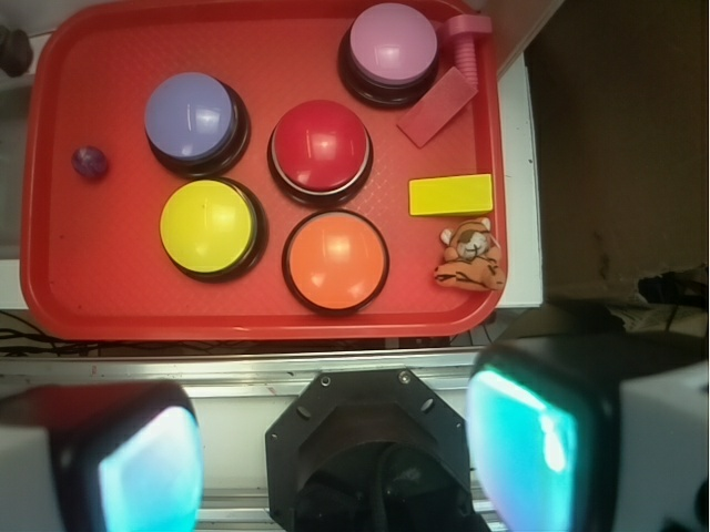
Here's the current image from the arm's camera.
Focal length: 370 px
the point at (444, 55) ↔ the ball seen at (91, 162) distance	31.3 centimeters
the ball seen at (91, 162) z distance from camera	28.7 centimeters
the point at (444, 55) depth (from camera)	31.2 centimeters
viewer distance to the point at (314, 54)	31.5 centimeters
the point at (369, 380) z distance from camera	28.4 centimeters
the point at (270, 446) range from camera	27.7 centimeters
